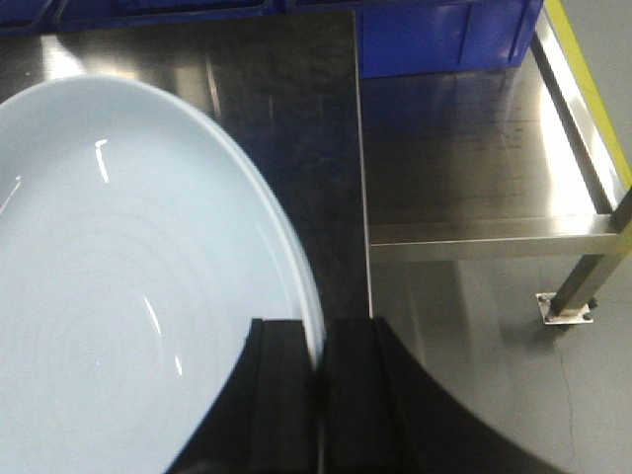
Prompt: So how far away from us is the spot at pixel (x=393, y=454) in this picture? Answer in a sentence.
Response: From the viewpoint of this photo, the spot at pixel (x=393, y=454) is 7.7cm away.

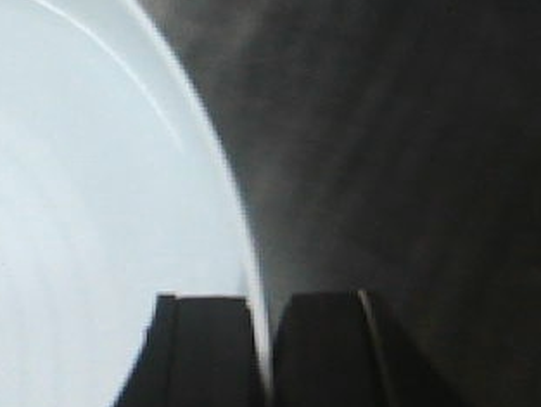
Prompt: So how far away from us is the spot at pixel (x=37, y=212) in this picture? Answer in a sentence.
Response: From the viewpoint of this photo, the spot at pixel (x=37, y=212) is 14.7cm away.

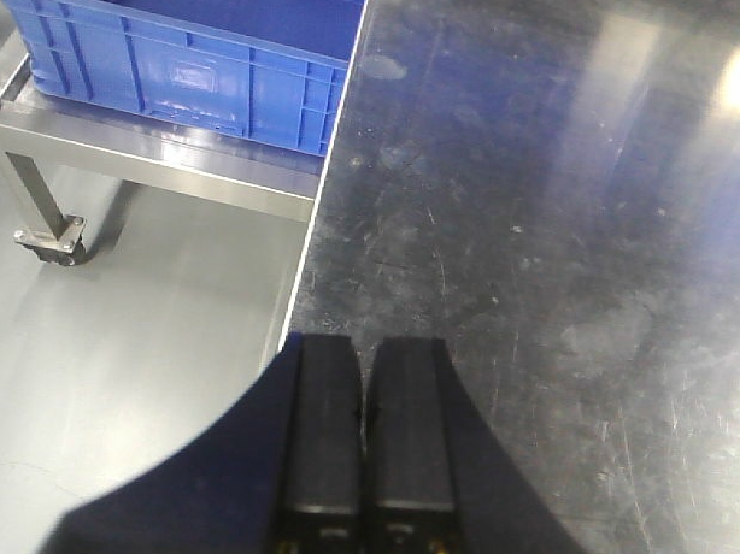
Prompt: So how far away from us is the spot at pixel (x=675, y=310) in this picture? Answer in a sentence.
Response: From the viewpoint of this photo, the spot at pixel (x=675, y=310) is 27.6cm away.

